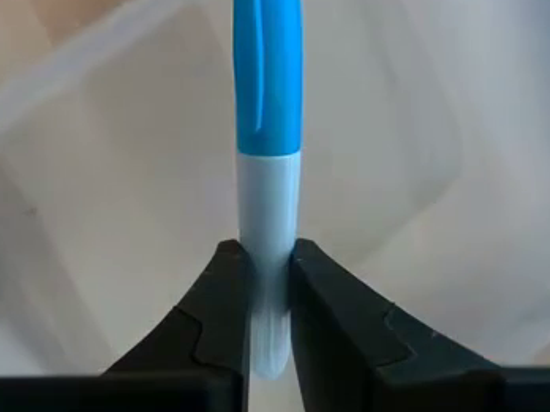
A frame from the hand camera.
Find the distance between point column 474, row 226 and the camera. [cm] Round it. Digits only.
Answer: 21
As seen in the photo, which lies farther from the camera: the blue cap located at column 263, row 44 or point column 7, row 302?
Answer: point column 7, row 302
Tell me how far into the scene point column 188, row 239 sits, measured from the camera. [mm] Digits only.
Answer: 167
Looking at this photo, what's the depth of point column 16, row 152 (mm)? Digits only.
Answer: 141
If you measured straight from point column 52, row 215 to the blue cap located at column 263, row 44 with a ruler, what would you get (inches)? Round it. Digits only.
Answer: 4
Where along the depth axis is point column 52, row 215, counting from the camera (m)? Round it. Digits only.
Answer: 0.15
